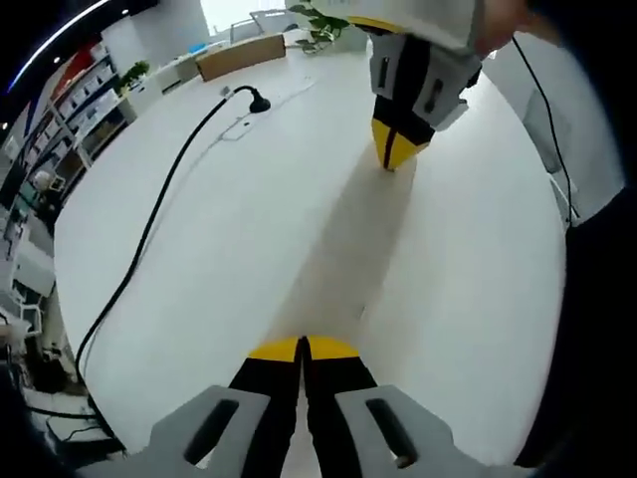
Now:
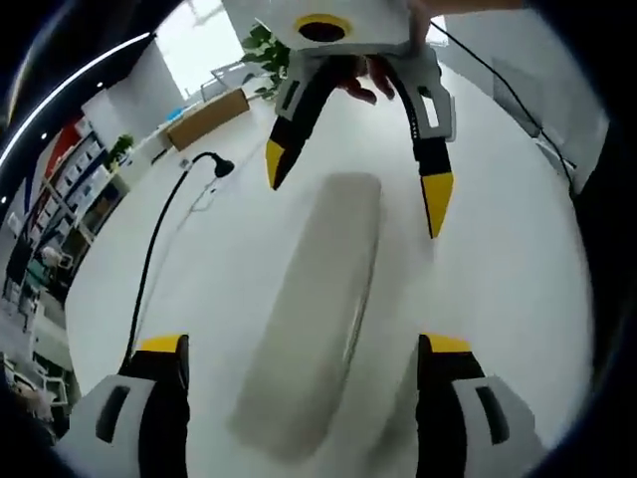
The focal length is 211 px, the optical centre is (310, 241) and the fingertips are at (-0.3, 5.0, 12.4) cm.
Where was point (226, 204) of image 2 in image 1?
[257, 140]
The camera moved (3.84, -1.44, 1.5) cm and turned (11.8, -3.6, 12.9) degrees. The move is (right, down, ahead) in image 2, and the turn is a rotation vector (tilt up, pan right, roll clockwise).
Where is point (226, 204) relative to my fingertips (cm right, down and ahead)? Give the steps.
In image 1: (257, 140)
Lens distortion: small
Corrected for the turn = (257, 140) rotated by (-11.8, 3.6, -12.9) degrees = (259, 201)
Parallax in x = 259 - 226 = 33 px
Pixels from centre = 259 - 310 = -51 px
Depth = (focal length · move right - pixels from centre · move ahead) / parallax = (211 · 3.84 - (-51) · 1.5) / 33 = (810.24 - (-76.5)) / 33 = 886.74 / 33 = 26.9 cm
Right of the camera ≈ -11.4 cm
Down from the camera ≈ -5.0 cm
From the fingertips = (right, down, depth) - fingertips = (-11.4, -5.0, 26.9) - (-0.3, 5.0, 12.4) = (-11.1, -10.0, 14.5) cm
Is that point where the fingertips would close? no
